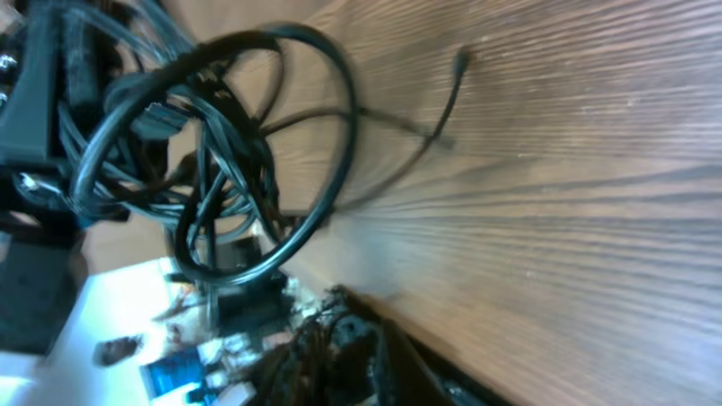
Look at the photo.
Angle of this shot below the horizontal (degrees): 30 deg
